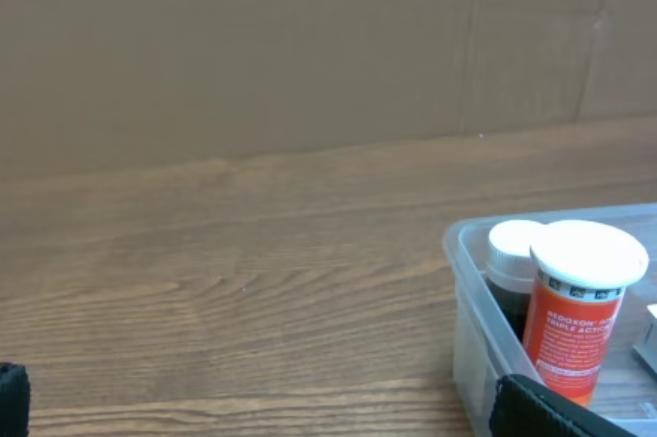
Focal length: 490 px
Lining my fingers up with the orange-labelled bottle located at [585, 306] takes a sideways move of 110mm to the right.
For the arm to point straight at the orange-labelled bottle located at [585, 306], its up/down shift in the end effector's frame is 24mm down.
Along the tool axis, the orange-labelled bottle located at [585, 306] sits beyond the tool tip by 61mm.
